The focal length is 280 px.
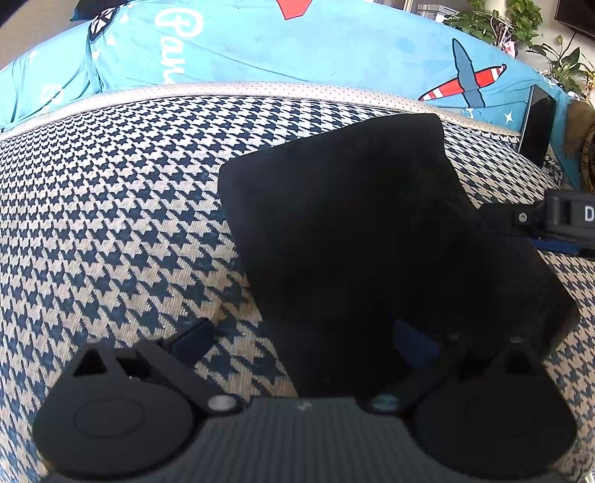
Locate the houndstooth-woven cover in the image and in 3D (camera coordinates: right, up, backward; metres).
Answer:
(111,222), at (-0.161, 0.029, -0.191)

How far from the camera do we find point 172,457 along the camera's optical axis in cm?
3.9

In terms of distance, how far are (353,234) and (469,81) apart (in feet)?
1.39

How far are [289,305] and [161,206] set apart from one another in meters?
0.14

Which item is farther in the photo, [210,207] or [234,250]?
[210,207]

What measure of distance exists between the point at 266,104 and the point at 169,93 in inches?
6.26

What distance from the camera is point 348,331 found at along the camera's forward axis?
14.6cm

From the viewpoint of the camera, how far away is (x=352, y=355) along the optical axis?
0.14m

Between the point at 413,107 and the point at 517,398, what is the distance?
16.81 inches

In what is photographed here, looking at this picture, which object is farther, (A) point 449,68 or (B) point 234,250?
(A) point 449,68

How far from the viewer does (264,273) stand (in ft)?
0.54

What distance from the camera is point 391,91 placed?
367 millimetres

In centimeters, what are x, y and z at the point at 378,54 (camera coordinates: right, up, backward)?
(11.5, 31.2, -33.2)

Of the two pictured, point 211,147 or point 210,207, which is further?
point 211,147

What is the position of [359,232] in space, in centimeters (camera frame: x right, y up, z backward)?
(3.6, 1.6, -17.8)

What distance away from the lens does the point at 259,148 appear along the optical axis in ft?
0.83

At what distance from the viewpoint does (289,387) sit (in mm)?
134

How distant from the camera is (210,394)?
0.200 feet
